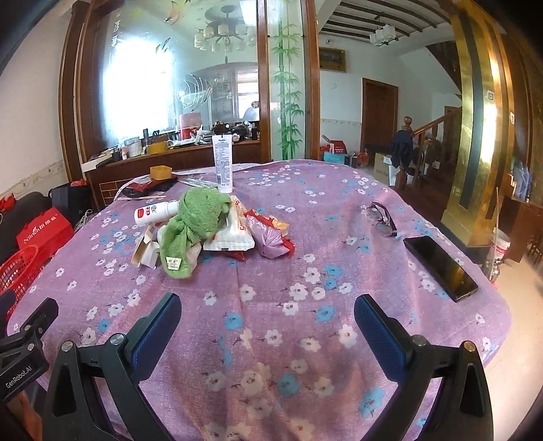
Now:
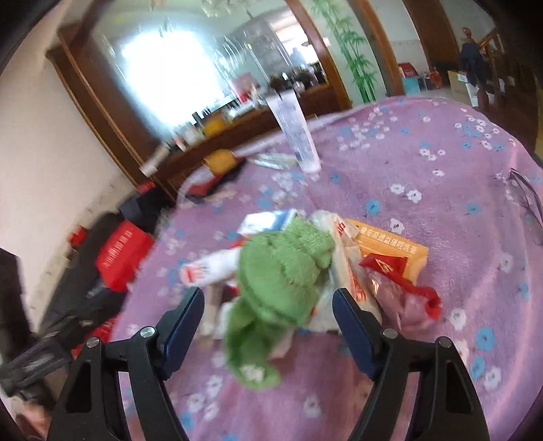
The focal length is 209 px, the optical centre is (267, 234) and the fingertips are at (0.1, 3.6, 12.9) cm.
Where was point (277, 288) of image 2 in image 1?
[202, 204]
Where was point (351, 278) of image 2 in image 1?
[238, 221]
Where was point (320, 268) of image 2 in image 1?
[222, 210]
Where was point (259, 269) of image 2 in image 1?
[195, 194]
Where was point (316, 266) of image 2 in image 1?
[221, 206]
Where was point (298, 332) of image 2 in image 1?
[203, 252]
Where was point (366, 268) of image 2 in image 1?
[247, 216]
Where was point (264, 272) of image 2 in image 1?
[197, 195]
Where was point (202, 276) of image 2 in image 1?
[149, 213]
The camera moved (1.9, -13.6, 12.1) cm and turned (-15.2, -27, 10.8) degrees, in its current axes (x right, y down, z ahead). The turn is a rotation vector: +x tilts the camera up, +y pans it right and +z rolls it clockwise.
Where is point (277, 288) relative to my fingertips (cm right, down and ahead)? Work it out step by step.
Same point in image 1: (202, 204)
Lens distortion: small
With the camera's turn undone = (202, 204) rotated by (15.2, 27, -10.8) degrees = (292, 150)
Disparity in y = 150 - 288 = -138 px
Pixels from centre = 150 - 234 = -84 px
Depth = (focal length * move down - pixels from centre * move ahead) / disparity = (209 * (-13.6) - (-84) * 12.1) / (-138) = (-2842.4 - (-1016.4)) / (-138) = -1826 / (-138) = 13.2 cm
Right of the camera = (x - centre x) * depth / focal length = (277 - 267) * 13.2 / 209 = 0.6 cm
Down from the camera = (y - centre y) * depth / focal length = (288 - 234) * 13.2 / 209 = 3.4 cm
Offset = (right, down, depth) - fingertips = (0.6, 3.4, 13.2) - (0.1, 3.6, 12.9) = (0.5, -0.2, 0.3) cm
Between the fingers? yes
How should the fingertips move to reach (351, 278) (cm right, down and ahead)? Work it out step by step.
Same point in image 1: (238, 221)
Lens distortion: small
With the camera's turn undone = (238, 221) rotated by (15.2, 27, -10.8) degrees = (333, 157)
Disparity in y = 157 - 278 = -121 px
Pixels from centre = 157 - 234 = -77 px
Depth = (focal length * move down - pixels from centre * move ahead) / disparity = (209 * (-13.6) - (-77) * 12.1) / (-121) = (-2842.4 - (-931.7)) / (-121) = -1910.7 / (-121) = 15.8 cm
Right of the camera ≈ 6.8 cm
Down from the camera ≈ 3.6 cm
Offset = (right, down, depth) - fingertips = (6.8, 3.6, 15.8) - (0.1, 3.6, 12.9) = (6.7, 0.0, 2.9) cm
Between the fingers? no
